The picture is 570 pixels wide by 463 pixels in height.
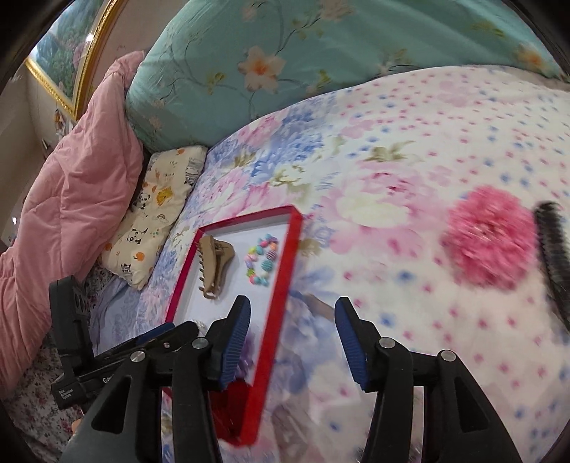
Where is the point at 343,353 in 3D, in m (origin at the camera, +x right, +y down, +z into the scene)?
(0.049, 0.099, 0.179)

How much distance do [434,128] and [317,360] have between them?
1.109 ft

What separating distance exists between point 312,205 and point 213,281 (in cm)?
17.2

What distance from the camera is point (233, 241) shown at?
1.123 ft

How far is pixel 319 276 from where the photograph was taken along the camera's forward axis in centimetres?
23.2

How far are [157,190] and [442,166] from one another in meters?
0.71

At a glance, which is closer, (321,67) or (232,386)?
(232,386)

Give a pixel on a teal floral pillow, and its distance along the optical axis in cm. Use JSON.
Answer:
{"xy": [285, 64], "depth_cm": 31.2}

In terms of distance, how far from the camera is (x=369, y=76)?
0.959ft

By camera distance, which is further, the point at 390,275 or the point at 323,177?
the point at 323,177

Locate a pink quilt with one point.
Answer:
[71, 199]

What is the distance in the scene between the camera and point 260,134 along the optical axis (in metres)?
0.42

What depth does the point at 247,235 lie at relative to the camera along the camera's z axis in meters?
0.33

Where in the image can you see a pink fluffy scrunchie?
[488,242]

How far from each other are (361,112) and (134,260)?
60.2cm

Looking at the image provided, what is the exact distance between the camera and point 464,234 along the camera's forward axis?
5.56 inches

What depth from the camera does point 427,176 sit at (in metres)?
0.22

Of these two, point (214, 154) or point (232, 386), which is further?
point (214, 154)

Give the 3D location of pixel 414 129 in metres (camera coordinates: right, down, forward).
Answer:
(0.184, -0.171, 0.253)

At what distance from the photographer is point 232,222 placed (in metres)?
0.34
